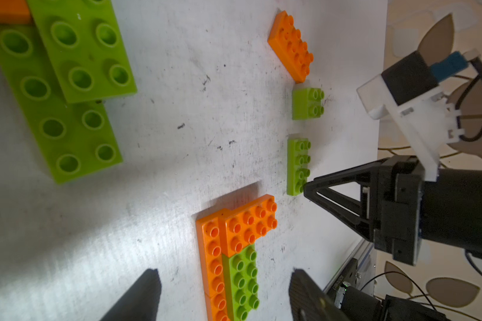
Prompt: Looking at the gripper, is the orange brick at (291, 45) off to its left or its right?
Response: right

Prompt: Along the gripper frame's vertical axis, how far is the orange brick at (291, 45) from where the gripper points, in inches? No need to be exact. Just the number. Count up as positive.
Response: 4

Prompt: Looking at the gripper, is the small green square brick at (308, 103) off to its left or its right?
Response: right

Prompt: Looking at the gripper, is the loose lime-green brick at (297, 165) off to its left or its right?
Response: right

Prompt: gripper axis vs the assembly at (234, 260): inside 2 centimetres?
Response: no

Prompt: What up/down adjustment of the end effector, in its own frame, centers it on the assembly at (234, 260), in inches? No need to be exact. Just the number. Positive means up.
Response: -2

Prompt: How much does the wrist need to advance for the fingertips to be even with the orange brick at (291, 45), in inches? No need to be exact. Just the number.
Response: 6

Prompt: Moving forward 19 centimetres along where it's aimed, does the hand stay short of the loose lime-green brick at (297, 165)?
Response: no

